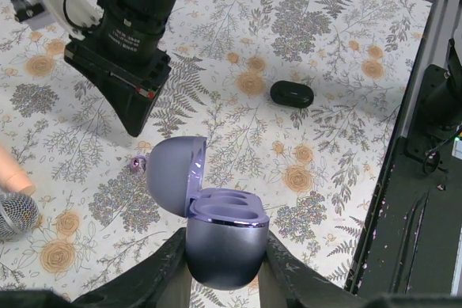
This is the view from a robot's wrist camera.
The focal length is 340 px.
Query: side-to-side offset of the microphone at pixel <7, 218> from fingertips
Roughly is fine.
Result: left by 24 cm
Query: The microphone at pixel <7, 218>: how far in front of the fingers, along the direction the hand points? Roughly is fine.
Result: 13 cm
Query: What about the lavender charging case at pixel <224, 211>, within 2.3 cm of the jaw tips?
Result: no
